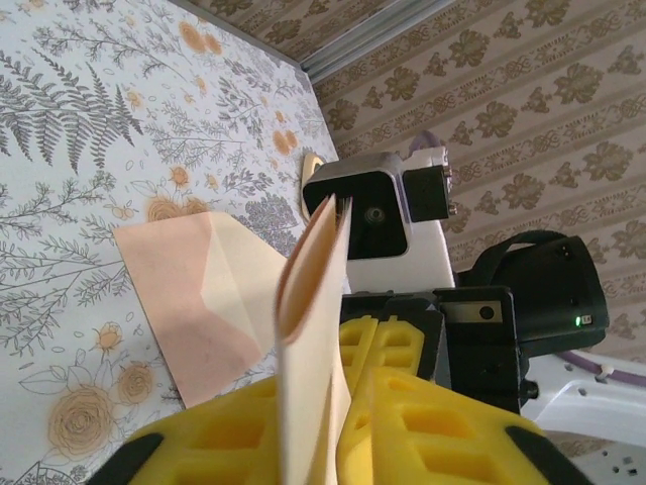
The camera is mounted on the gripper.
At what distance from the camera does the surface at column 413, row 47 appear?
~76.4cm
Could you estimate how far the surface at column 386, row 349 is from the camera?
~14.3cm
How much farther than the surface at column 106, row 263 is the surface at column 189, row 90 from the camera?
~15.3cm
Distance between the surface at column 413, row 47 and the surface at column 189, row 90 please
~50.0cm
